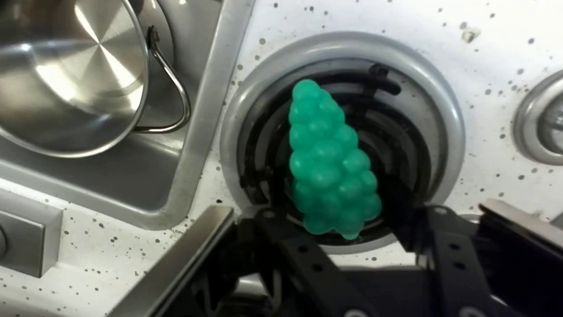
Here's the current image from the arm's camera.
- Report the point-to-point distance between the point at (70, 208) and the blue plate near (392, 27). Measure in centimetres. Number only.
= no blue plate in view
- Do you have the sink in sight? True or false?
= true
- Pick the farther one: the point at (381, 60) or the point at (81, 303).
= point at (81, 303)
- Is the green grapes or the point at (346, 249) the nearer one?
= green grapes
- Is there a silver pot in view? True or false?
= true
